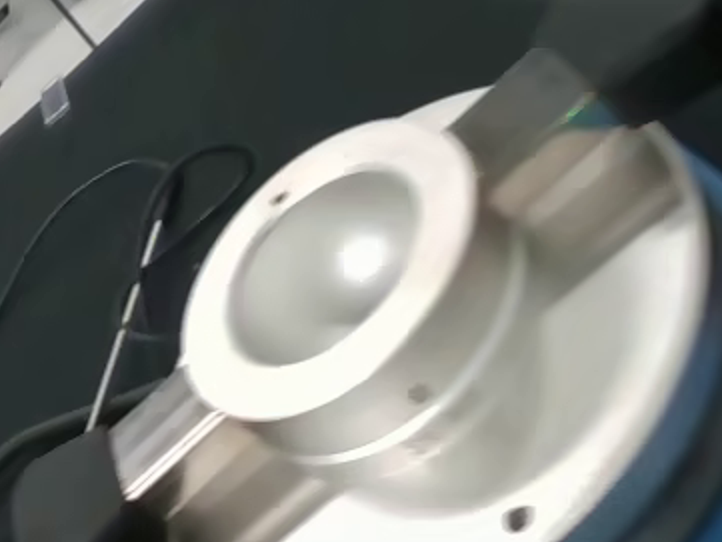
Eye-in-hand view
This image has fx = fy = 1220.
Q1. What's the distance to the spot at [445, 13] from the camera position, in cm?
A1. Its depth is about 51.9 cm.

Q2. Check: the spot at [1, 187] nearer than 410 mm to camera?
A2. no

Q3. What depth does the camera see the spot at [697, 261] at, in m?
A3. 0.243 m, roughly.

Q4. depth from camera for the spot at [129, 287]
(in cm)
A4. I'd estimate 53.4 cm.

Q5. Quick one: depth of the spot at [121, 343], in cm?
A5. I'd estimate 50.5 cm.

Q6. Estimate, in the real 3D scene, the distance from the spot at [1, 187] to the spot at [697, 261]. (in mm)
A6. It comes to 519 mm.

